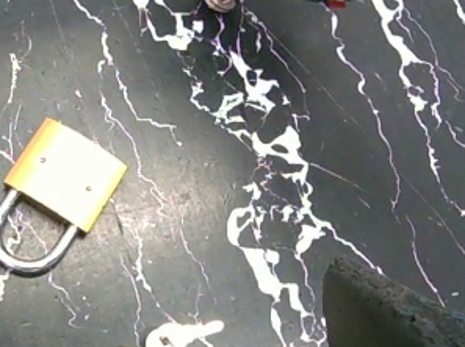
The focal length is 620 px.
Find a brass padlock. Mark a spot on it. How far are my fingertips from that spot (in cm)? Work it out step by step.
Where the fingertips would meet: at (139, 268), depth ~ 14.9 cm
Brass padlock: at (61, 171), depth ~ 29.3 cm
Forward = object depth - fingertip depth = 29.3 - 14.9 = 14.4 cm
Right of the fingertips ~ -3.9 cm
Down from the fingertips ~ -2.8 cm
Straight-line distance = sqrt(forward**2 + right**2 + down**2) = sqrt(14.4**2 + (-3.9)**2 + (-2.8)**2) = 15.2 cm
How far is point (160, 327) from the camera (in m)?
0.30
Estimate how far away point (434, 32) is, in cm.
37.1
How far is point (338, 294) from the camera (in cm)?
13.4
